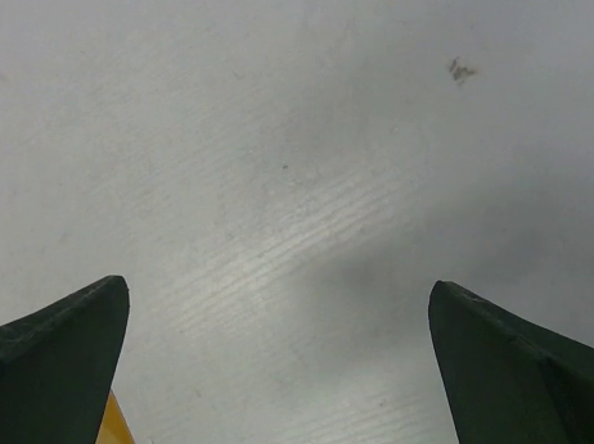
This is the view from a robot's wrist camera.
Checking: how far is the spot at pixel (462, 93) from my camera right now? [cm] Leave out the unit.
22.5
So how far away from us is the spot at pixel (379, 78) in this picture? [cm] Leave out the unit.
23.4
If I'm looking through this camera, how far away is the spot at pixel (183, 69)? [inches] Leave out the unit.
10.2
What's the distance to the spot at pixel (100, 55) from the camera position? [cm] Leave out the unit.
27.0
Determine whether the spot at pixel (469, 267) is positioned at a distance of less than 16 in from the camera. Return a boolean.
true
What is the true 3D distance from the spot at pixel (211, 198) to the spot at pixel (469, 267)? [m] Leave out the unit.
0.127
